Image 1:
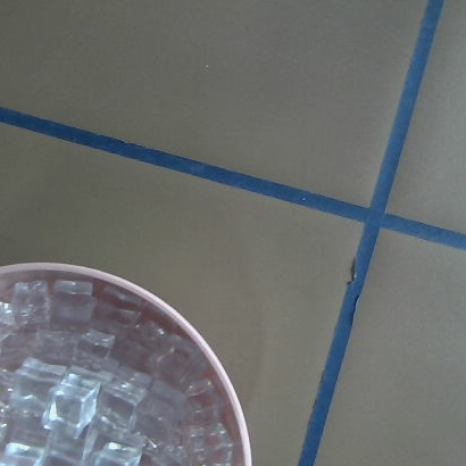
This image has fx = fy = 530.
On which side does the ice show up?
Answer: Left.
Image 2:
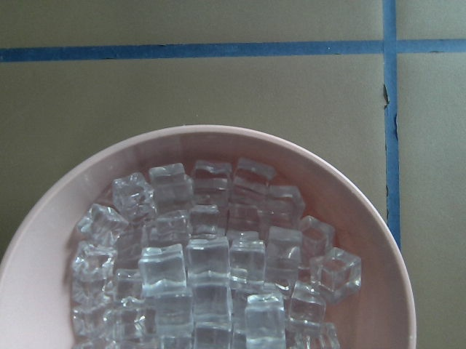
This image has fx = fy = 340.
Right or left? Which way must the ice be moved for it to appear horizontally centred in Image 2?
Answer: Right.
